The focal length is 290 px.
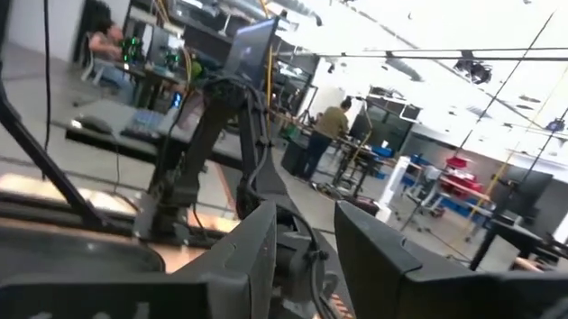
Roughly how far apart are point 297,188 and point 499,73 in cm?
355.3

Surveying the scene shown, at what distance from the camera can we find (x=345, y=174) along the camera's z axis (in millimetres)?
4700

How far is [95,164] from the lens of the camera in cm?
254.6

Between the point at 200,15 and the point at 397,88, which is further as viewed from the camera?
the point at 397,88

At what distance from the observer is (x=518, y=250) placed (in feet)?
8.175

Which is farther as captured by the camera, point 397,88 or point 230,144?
point 397,88

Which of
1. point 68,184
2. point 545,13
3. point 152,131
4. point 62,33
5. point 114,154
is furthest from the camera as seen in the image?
point 62,33

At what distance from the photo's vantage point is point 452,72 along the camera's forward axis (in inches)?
188.20

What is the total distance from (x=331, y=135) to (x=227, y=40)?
7.467 ft

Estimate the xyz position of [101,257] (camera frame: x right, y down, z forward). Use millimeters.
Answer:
(-353, 189, 554)

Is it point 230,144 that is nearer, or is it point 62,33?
point 230,144

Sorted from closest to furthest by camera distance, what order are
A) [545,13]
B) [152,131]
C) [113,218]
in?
[113,218], [152,131], [545,13]

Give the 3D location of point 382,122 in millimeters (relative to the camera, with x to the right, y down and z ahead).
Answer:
(1652, -627, 4898)

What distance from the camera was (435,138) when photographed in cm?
492.3

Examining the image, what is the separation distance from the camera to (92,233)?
593mm

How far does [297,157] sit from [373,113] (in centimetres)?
151.1

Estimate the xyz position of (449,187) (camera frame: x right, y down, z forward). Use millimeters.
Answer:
(2659, 456, 4686)

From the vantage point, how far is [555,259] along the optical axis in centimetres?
227.1

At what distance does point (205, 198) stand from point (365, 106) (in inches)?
130.29

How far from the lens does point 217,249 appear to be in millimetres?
68

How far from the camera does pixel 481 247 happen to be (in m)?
2.701

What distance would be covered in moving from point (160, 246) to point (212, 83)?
38.6 cm

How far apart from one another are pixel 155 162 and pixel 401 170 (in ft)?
12.172
